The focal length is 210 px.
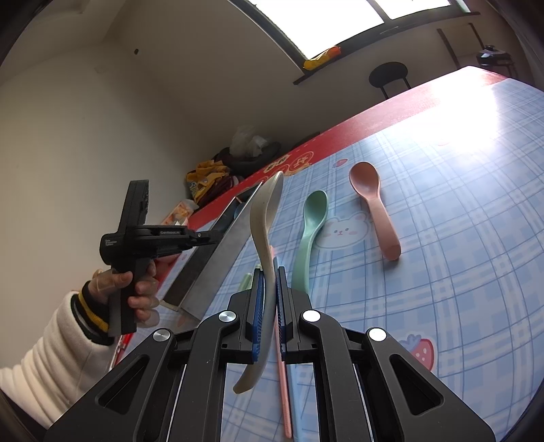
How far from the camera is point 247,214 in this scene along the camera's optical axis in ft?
1.180

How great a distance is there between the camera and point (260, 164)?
3.726ft

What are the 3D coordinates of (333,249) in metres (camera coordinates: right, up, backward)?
(0.065, -0.023, -0.203)

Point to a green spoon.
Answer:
(311, 231)

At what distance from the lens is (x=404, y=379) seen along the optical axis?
0.045 meters

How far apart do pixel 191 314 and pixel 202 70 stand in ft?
4.799

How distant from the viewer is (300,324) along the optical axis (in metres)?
0.075

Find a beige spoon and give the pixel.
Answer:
[267,218]

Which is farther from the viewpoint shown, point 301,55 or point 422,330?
point 301,55

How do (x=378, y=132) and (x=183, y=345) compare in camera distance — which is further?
(x=378, y=132)

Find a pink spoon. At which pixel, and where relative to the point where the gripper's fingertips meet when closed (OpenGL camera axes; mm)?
(372, 201), offset (98, 60, -52)

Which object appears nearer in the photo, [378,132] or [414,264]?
[414,264]

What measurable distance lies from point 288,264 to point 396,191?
0.479 feet

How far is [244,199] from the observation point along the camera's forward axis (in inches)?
17.92

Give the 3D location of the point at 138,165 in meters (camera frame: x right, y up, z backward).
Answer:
(-0.713, 0.333, -0.960)

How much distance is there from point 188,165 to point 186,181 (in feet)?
0.399

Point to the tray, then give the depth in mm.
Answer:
(218,252), 302 mm

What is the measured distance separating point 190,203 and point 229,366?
91.8 centimetres

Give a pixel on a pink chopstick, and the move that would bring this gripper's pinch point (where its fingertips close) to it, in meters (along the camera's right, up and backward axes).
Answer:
(284, 384), offset (0.010, -0.077, 0.010)

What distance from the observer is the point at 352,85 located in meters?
0.927

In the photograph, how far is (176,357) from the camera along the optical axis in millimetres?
62

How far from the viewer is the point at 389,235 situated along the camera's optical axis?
14.6 cm
